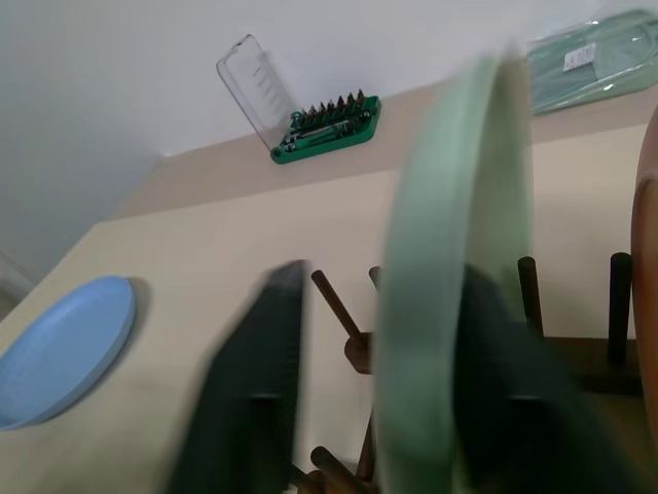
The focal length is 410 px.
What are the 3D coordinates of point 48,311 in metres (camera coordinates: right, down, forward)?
(-0.349, 0.082, 0.506)

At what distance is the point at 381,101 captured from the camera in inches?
23.12

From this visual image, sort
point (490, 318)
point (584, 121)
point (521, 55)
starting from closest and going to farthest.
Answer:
1. point (490, 318)
2. point (584, 121)
3. point (521, 55)

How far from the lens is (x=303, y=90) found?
621 millimetres

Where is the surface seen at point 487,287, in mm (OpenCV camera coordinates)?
(29, 7, 73)

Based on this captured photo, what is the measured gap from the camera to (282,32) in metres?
0.565

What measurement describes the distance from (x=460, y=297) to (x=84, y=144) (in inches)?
38.54

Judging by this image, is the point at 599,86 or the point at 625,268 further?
the point at 599,86

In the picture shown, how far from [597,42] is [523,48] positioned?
0.293ft

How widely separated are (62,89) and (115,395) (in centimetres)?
67.2

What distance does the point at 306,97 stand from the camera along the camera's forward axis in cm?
62.8

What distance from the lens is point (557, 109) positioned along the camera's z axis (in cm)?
40.5

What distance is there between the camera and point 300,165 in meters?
0.555

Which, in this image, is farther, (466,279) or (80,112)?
(80,112)

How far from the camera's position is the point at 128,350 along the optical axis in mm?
417

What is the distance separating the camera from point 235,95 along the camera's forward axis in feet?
1.867

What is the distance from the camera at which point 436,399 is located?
6.9cm

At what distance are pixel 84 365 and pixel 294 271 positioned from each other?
17.16 inches

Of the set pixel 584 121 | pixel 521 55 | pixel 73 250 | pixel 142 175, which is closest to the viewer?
pixel 584 121

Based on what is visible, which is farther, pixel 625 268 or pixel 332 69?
pixel 332 69

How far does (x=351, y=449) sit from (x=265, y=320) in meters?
0.218

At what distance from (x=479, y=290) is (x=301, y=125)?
558 mm

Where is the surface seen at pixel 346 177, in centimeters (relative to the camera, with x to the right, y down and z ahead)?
(2.7, -8.3, 48.5)
